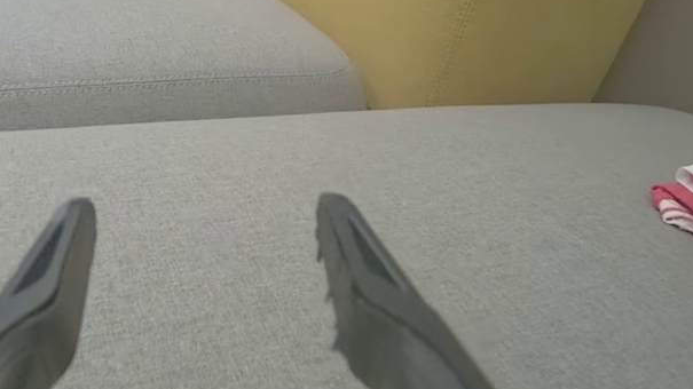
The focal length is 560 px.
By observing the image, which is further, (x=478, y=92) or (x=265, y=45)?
(x=478, y=92)

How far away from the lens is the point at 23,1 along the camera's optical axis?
52.5 centimetres

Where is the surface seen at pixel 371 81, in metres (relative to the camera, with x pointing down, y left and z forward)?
(-0.144, -0.030, 0.735)

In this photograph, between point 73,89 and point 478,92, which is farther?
point 478,92

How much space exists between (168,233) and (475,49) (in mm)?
496

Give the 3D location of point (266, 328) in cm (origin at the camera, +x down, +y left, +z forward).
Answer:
(5.5, 3.3, 23.2)

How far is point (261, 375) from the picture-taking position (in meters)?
0.21

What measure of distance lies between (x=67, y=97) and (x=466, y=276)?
371 mm

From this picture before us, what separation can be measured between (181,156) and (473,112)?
11.51 inches

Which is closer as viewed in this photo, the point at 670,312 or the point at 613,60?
the point at 670,312

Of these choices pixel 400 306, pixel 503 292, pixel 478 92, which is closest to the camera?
pixel 400 306

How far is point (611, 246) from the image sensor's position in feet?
1.16

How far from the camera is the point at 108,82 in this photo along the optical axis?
19.17 inches

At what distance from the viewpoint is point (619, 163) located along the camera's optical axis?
0.47 metres

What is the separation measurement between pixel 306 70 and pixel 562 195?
1.041 feet

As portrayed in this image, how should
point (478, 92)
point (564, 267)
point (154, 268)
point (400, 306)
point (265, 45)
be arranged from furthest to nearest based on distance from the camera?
1. point (478, 92)
2. point (265, 45)
3. point (564, 267)
4. point (154, 268)
5. point (400, 306)

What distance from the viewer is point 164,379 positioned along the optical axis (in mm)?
198

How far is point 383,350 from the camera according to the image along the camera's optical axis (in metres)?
0.08

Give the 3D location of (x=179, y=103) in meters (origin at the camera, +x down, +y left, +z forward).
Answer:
(-0.089, 0.161, 0.527)

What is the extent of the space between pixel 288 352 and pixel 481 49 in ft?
1.72

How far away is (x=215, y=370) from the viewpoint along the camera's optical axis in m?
0.21

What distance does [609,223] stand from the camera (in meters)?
0.38

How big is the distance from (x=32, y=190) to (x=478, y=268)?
0.761 ft
